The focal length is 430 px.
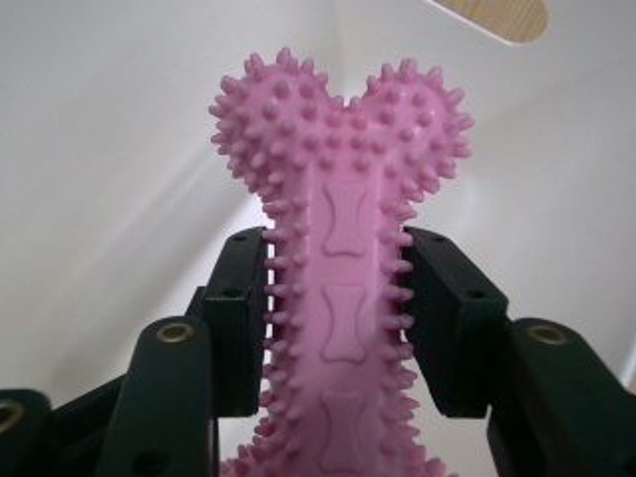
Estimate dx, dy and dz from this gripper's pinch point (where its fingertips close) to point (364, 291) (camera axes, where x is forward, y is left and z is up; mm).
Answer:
(-32, -6, -2)

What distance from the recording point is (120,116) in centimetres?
18.5

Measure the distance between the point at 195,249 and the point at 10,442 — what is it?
0.633ft

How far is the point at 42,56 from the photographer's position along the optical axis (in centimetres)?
13.8

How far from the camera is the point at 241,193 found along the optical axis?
250mm

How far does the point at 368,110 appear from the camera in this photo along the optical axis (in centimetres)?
9.1

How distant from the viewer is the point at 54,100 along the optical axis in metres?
0.151

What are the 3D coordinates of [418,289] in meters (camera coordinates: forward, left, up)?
(0.088, -0.020, -0.010)

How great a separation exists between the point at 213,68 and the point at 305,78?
14.7cm

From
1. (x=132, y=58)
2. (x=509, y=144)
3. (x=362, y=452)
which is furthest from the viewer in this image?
(x=509, y=144)

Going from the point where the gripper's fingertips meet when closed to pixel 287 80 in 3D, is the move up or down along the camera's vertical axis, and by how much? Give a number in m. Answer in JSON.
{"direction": "up", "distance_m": 0.041}

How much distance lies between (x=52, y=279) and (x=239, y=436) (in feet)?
0.393

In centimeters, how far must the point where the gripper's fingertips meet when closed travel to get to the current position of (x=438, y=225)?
16.0

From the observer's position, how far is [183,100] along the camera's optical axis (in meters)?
0.216

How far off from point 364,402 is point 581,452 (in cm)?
3.6

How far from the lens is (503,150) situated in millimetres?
238

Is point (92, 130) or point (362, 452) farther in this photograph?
point (92, 130)

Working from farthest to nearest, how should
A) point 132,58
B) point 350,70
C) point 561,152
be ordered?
point 350,70 → point 561,152 → point 132,58

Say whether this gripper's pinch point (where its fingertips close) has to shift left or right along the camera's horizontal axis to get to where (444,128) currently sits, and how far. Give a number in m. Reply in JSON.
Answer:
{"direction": "right", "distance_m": 0.024}

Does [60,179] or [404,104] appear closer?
[404,104]

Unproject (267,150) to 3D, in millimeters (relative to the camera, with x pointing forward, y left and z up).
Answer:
(90, 11, 18)

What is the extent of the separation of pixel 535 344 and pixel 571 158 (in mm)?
157

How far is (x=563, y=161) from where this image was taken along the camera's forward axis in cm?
19.9

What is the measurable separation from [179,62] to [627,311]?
0.193 meters

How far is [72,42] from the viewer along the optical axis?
0.145m

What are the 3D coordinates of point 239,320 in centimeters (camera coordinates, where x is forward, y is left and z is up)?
(7.2, 1.3, -1.4)

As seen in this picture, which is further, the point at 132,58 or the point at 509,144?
the point at 509,144
